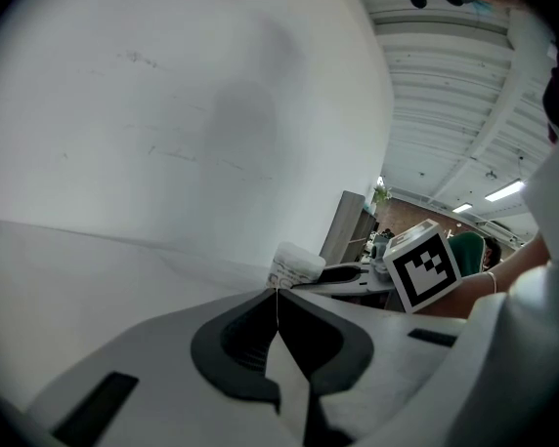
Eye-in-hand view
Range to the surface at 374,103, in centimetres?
78.2 centimetres
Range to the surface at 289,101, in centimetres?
33.9 centimetres
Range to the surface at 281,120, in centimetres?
35.1 centimetres
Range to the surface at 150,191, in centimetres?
21.1 centimetres
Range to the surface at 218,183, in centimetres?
30.5 centimetres
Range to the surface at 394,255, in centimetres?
12.0 centimetres
